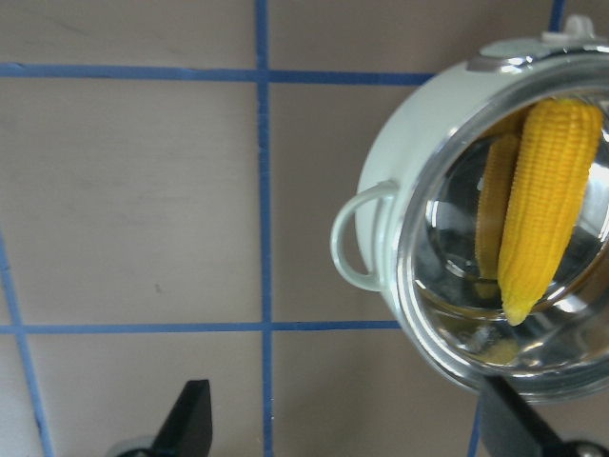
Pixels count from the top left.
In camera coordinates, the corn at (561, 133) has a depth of 28.7 centimeters.
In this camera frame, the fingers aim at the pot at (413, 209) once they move up.
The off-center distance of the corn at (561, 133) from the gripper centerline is 15.4 centimeters right.
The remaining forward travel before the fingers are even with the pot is 11.2 centimeters.
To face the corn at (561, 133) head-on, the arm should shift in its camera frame up.
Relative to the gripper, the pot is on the right.
